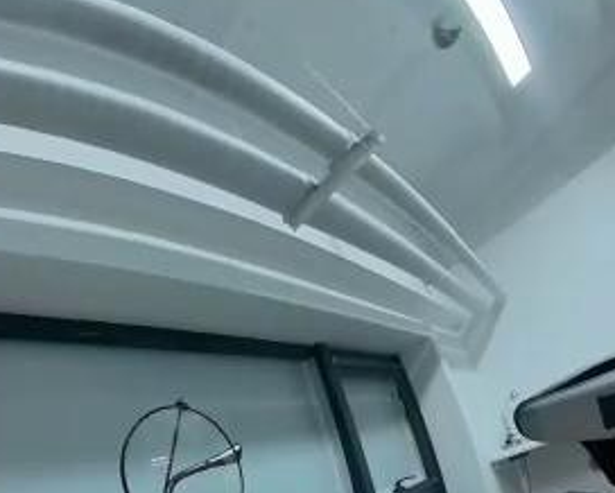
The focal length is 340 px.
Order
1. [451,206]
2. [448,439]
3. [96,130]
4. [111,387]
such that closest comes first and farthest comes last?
[96,130], [111,387], [448,439], [451,206]

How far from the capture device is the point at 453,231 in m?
1.818

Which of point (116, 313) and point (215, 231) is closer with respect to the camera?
point (116, 313)

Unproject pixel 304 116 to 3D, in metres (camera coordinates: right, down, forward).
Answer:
(0.004, -0.345, 0.986)

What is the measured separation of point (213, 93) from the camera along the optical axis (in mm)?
817

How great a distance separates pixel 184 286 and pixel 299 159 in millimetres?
1364

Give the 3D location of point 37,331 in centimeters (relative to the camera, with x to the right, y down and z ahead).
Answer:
(-76.1, 20.2, 75.9)

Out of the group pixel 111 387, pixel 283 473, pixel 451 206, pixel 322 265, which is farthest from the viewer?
pixel 451 206

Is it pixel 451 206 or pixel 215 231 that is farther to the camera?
pixel 451 206

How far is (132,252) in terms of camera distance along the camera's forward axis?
88.5 centimetres

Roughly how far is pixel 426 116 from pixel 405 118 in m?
0.171

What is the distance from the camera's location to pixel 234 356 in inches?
53.00

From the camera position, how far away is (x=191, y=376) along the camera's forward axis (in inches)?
44.07

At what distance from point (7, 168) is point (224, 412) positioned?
3.467 ft

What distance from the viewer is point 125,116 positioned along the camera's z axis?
29.45 inches

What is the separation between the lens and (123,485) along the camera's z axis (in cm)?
65.7

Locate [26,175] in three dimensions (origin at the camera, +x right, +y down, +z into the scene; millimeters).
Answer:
(-668, -239, 702)

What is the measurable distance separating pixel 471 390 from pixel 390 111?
6.328 feet

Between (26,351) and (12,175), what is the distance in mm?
511

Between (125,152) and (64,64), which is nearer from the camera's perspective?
(125,152)

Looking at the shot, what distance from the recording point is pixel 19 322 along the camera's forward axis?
729mm

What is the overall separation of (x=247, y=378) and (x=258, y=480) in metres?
0.416

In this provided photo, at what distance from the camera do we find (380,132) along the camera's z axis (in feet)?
8.750
